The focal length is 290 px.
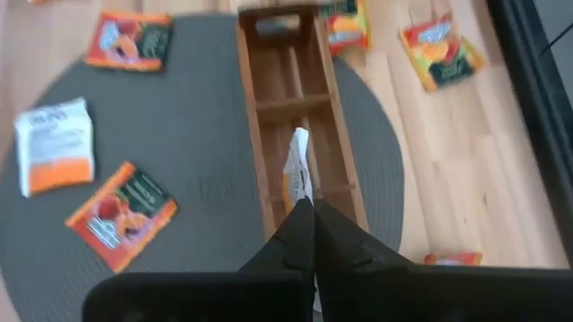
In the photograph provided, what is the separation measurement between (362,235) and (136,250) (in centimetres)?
23.9

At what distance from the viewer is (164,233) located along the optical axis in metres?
0.259

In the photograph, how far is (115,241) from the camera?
25.1 cm

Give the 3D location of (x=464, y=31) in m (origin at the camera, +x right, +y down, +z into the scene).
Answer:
(0.203, -0.148, 0.324)

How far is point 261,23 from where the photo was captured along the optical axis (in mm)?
258

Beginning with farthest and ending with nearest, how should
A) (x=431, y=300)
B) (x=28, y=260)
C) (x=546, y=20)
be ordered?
1. (x=546, y=20)
2. (x=28, y=260)
3. (x=431, y=300)

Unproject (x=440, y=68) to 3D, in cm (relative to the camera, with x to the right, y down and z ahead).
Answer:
(16.6, -10.1, 30.7)

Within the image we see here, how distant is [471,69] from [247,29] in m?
0.235

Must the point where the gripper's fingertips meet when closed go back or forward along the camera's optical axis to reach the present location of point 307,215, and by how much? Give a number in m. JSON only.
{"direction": "back", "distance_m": 0.020}

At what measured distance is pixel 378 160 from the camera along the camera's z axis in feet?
0.934

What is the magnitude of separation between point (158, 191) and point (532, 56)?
1.311 feet

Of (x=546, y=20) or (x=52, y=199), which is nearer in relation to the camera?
(x=52, y=199)

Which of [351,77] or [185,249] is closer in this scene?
[185,249]

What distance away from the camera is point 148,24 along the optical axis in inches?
11.71

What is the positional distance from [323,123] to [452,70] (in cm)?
15.6

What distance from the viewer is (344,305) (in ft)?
0.219

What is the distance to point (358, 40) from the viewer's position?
29.7cm

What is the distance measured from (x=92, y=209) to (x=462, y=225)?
13.49 inches

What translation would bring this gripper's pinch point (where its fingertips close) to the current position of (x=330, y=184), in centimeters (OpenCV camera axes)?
(3.2, 0.2, 15.8)

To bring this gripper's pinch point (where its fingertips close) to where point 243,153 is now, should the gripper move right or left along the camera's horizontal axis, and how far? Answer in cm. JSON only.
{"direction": "left", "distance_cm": 5.0}

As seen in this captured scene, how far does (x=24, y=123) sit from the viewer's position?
0.270 meters

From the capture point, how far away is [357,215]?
0.725ft

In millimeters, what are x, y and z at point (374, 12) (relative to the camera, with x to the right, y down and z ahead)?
(102, -168, 323)

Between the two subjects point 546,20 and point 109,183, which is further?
point 546,20

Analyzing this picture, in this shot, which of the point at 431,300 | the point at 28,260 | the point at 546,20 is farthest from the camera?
the point at 546,20

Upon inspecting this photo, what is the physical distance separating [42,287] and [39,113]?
158 millimetres

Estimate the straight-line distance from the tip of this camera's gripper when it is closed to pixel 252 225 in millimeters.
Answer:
165
